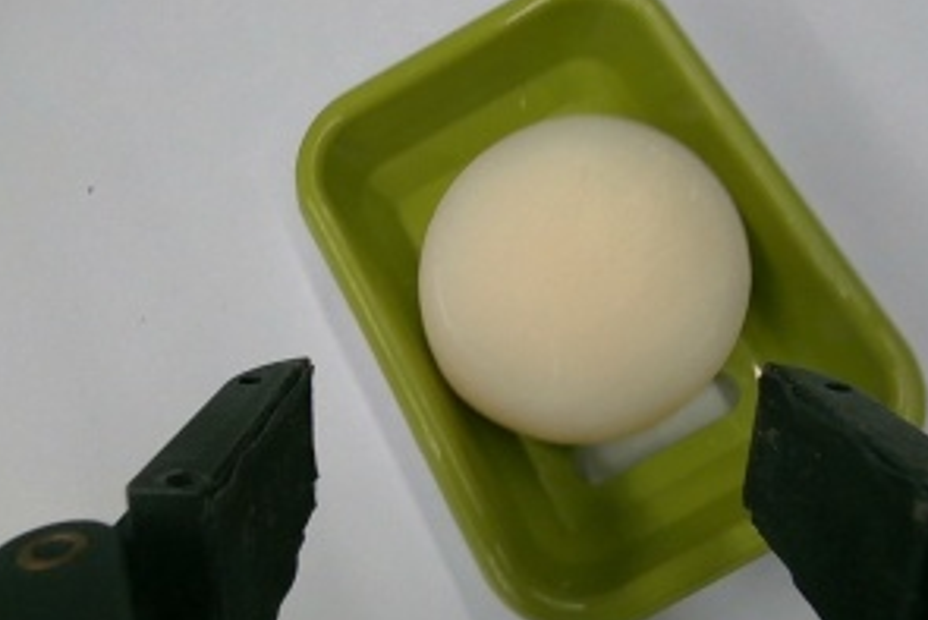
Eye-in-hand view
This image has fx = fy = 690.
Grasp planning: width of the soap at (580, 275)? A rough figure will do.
The soap at (580, 275): about 7 cm.
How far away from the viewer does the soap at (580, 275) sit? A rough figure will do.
About 13 cm.
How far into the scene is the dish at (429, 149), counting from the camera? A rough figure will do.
It's 17 cm away.
